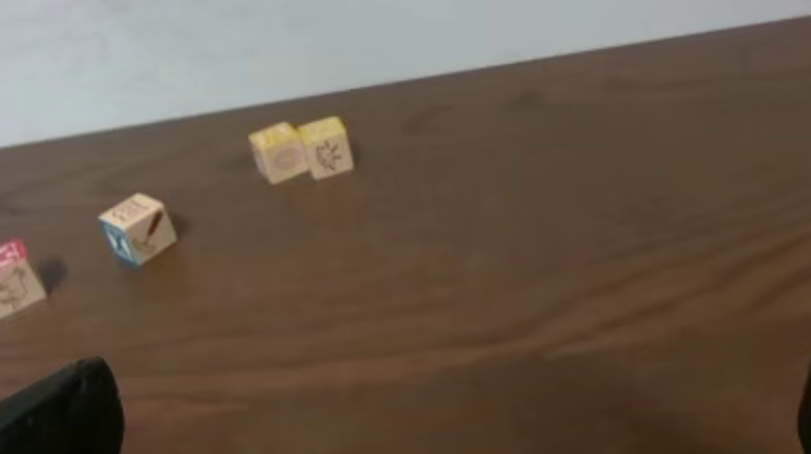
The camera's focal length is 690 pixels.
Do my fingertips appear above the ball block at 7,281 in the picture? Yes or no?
no
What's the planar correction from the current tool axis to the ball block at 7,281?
10.0 in left, 6.1 in down
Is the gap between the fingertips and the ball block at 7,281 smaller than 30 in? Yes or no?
yes
